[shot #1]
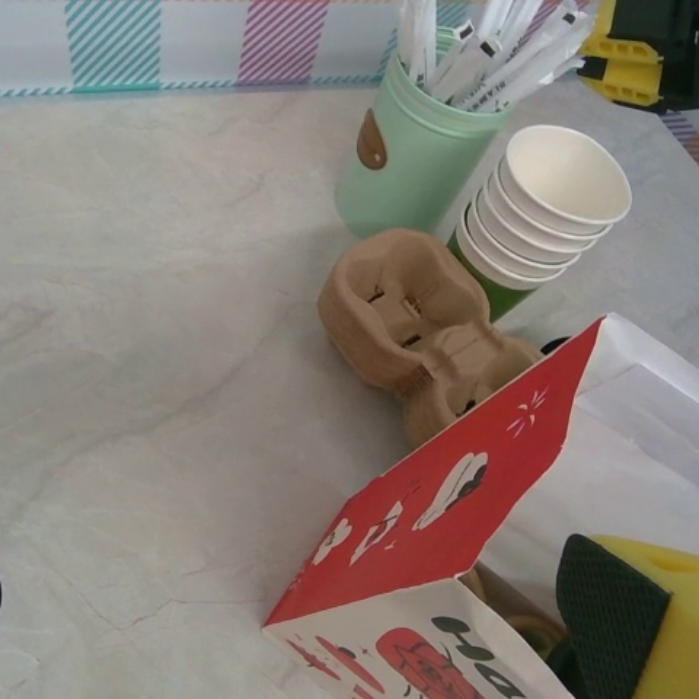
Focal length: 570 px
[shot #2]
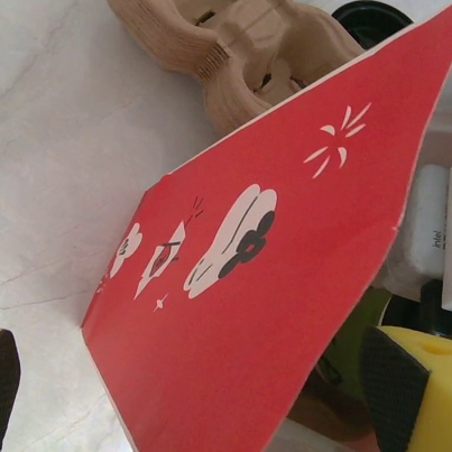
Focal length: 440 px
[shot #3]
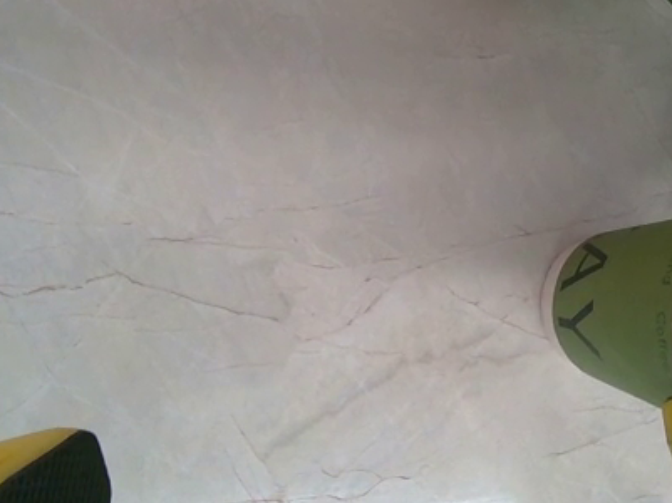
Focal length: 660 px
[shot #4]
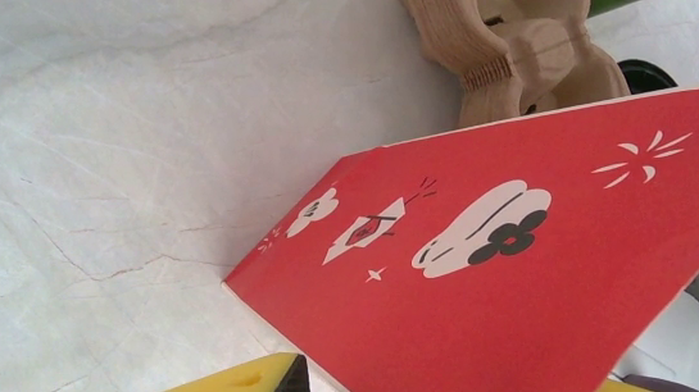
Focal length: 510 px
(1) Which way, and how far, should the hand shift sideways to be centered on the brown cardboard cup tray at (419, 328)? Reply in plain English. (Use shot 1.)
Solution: Estimate: 11.4 cm to the right.
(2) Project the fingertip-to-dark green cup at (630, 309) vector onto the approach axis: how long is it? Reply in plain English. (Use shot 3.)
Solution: That'd be 11.9 cm.
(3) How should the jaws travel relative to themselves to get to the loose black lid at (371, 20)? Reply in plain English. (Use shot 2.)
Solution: Estimate: 15.9 cm to the right, 3.4 cm up and 32.6 cm forward.
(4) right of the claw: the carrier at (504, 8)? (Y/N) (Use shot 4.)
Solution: Y
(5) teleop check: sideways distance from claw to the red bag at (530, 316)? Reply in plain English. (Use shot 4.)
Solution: 2.1 cm to the right or so.
